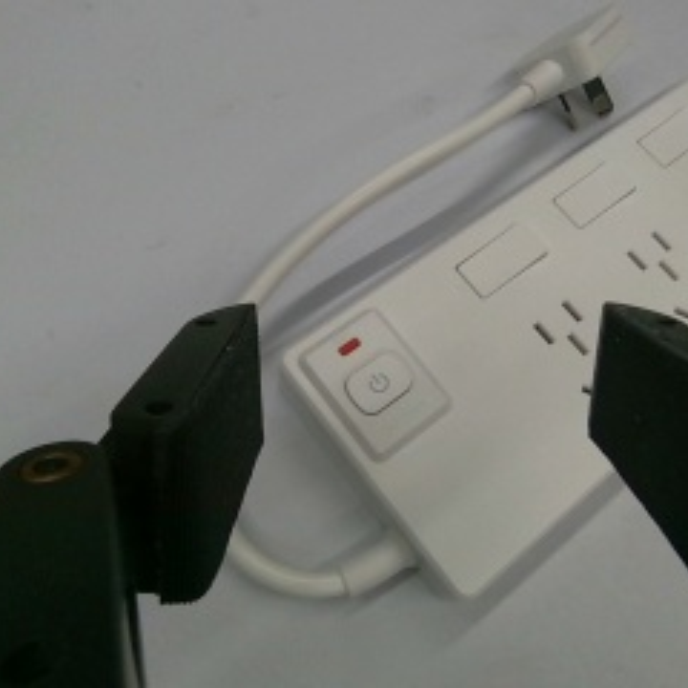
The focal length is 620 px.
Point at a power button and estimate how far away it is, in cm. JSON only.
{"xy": [379, 385], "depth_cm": 17.7}
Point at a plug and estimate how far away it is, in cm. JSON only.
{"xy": [574, 67], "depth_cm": 22.4}
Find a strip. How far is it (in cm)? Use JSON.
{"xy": [640, 270], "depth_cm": 20.2}
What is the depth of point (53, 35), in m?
0.239
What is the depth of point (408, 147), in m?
0.240
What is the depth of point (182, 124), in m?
0.232
